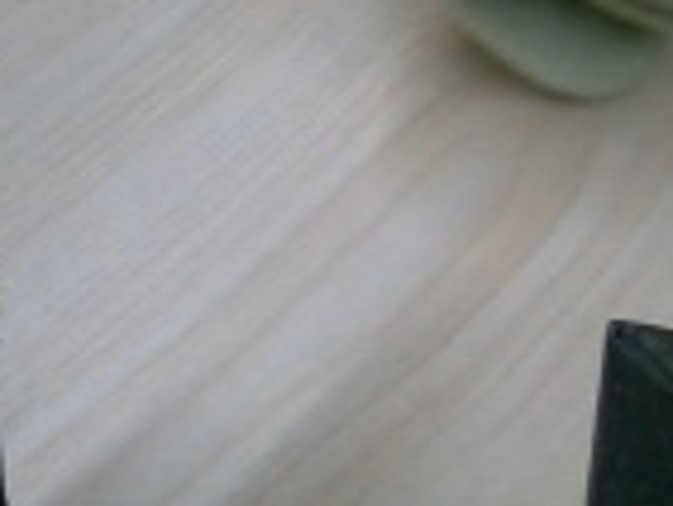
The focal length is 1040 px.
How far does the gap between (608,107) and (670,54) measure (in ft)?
0.052

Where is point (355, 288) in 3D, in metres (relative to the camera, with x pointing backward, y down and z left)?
(-0.142, 0.005, -0.002)

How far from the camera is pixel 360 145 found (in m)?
0.153

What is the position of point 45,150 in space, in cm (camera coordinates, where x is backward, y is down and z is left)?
(-14.3, -1.4, 4.1)

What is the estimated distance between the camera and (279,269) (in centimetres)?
14.2

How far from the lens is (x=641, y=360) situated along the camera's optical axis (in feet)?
0.298

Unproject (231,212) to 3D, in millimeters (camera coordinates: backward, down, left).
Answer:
(-144, -5, 15)

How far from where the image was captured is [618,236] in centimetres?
15.4

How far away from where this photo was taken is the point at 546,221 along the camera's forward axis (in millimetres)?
153

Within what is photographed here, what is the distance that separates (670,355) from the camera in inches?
3.54

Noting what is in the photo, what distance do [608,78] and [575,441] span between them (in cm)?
5.7

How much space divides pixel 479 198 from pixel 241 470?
0.176 feet

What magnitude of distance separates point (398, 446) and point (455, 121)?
0.051 m

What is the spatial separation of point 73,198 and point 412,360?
0.167ft

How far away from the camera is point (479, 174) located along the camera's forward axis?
0.508ft

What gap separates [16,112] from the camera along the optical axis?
0.475 feet

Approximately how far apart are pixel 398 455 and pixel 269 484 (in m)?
0.017

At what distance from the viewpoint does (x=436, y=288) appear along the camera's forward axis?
0.145 metres
